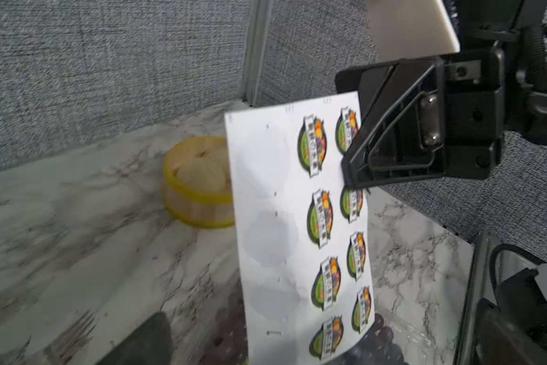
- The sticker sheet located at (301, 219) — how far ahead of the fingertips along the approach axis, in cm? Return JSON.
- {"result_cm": 2.8}
